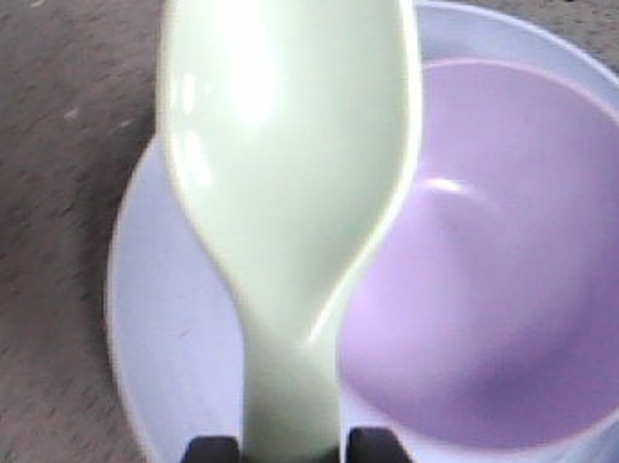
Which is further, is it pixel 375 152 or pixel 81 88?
pixel 81 88

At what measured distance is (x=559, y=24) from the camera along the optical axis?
38.3 cm

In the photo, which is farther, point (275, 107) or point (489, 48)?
point (489, 48)

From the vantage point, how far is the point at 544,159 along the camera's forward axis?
0.333 m

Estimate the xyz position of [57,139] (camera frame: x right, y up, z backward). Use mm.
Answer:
(-99, 36, -349)

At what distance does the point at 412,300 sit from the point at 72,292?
0.423ft

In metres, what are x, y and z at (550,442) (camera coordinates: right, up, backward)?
(0.075, -0.066, -0.274)

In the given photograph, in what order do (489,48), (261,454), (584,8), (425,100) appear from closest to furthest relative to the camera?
(261,454) < (425,100) < (489,48) < (584,8)

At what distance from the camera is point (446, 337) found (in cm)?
33.0

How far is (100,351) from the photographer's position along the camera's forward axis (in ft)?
1.076

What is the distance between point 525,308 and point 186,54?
228 millimetres

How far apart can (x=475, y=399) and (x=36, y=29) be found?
0.227m

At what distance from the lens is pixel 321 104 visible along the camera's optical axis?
0.449 ft

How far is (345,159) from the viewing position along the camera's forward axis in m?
0.135

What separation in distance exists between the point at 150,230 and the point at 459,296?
0.118 meters

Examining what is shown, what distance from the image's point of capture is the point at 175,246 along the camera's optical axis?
32.5cm

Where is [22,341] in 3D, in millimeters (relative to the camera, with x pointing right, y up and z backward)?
(-107, -41, -327)

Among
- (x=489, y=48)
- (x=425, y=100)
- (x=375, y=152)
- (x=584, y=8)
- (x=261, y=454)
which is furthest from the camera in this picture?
(x=584, y=8)

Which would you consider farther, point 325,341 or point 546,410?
point 546,410

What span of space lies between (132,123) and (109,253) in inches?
2.59

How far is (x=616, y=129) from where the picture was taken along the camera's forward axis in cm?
30.9

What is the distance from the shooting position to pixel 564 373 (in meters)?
0.315

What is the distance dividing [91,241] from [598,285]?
0.189 metres
